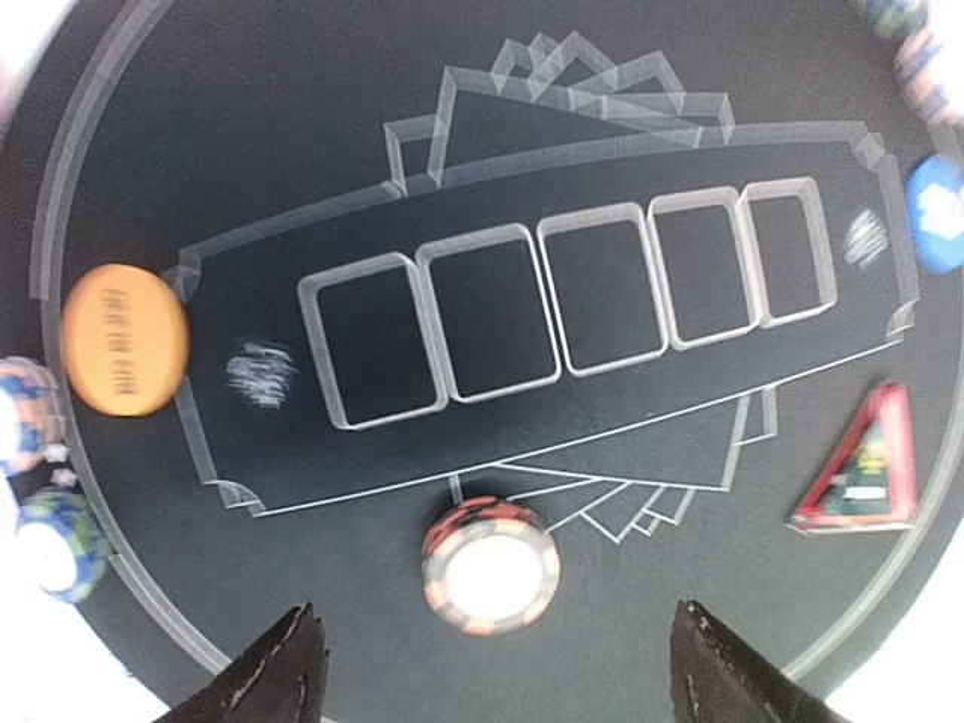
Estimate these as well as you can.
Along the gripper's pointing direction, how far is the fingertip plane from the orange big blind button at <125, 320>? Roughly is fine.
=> Along the gripper's pointing direction, the orange big blind button at <125, 320> lies ahead of the fingertips by 7 centimetres.
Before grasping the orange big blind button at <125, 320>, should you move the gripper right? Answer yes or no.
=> No
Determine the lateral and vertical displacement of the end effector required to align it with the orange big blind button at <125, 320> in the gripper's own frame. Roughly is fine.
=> To line the gripper up with the orange big blind button at <125, 320> in its own frame, it should move 12 centimetres to the left and 5 centimetres up.
